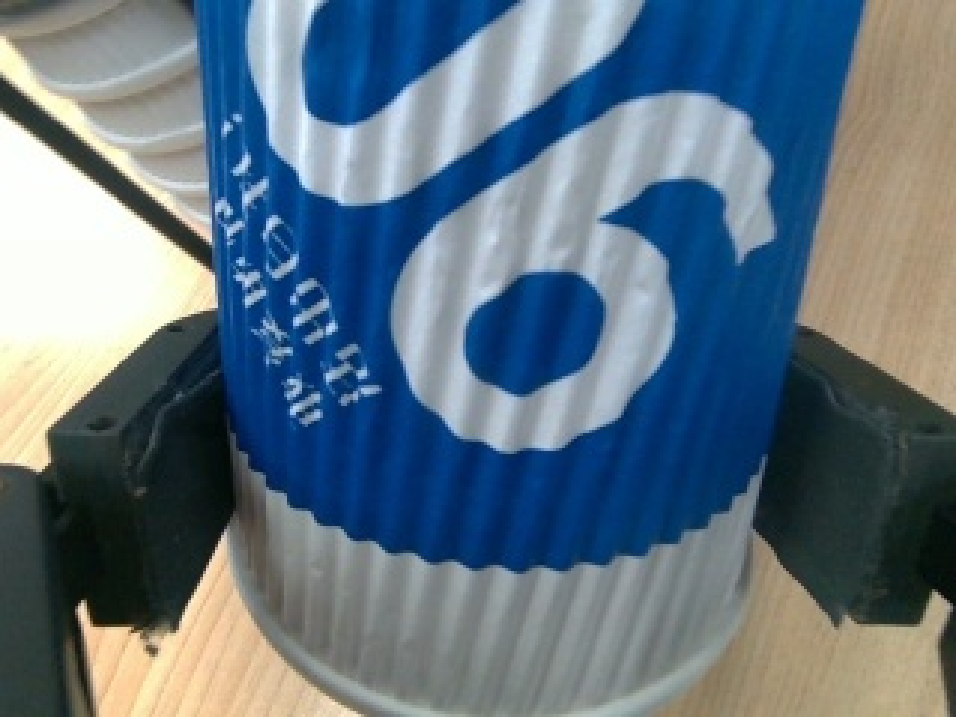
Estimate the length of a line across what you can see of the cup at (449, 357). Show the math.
True size ~ 5.9 cm
Endpoints: (225, 357), (784, 357)
Size in the image = 784 - 225 = 559 px
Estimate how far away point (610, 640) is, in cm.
7.0
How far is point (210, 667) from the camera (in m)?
0.17
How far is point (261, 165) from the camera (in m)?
0.06
